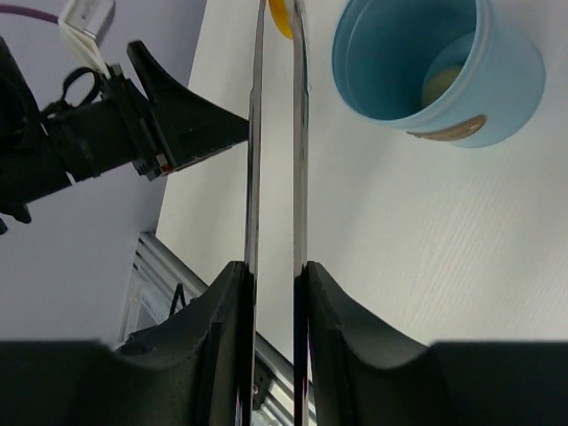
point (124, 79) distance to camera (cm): 32.0
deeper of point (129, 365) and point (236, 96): point (236, 96)
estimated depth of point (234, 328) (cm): 10.4
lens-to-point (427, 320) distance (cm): 40.5
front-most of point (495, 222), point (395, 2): point (395, 2)
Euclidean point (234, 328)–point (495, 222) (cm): 32.6
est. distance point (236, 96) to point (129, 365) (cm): 59.0
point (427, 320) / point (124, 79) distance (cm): 35.2
